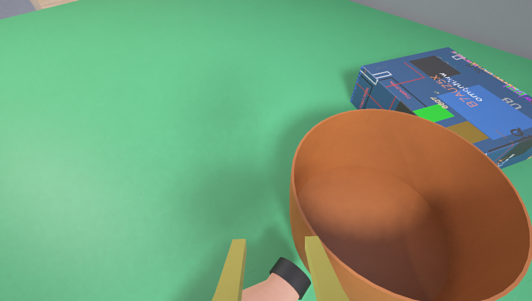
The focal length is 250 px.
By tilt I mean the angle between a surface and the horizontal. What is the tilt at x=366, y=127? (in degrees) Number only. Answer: 88
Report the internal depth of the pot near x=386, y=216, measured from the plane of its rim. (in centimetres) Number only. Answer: 8.2
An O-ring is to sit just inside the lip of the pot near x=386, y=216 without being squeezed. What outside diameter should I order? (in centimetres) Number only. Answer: 16.2
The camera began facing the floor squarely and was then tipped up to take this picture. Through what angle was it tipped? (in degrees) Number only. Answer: 40
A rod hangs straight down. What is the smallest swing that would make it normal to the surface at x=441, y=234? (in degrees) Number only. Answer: 1
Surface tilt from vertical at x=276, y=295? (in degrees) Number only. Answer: 60
